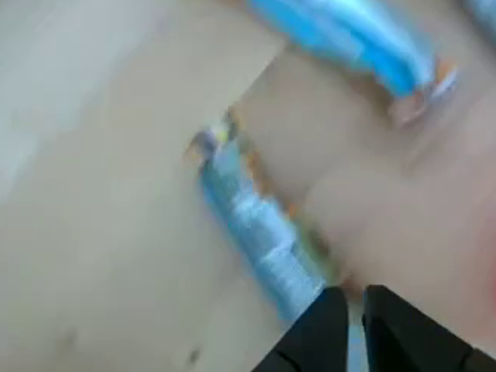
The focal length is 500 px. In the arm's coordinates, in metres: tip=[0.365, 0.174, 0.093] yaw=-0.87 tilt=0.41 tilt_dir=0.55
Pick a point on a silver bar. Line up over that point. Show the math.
Silver bar: pixel (299, 274)
Spot straight below the gripper: (320, 277)
Error right in the picture ≈ -0.008 m
Error up in the picture ≈ 0.001 m
Picture right, in the arm's axes = (cos(yaw), sin(yaw)) = (cos(-0.87), sin(-0.87)) = (0.645, -0.764)
Picture up, in the arm's axes = (-sin(yaw), cos(yaw)) = (0.764, 0.645)
Move = error right · picture right + error up · picture up = -0.008 · (0.645, -0.764) + 0.001 · (0.764, 0.645) = (-0.004, 0.007) m
Target = tip + move = (0.365, 0.174) + (-0.004, 0.007) = (0.361, 0.181) m
Distance to move = √((-0.004)² + 0.007²) = 0.008 m
Already lined up (within 0.02 m)? 0.008 < 0.02, so yes
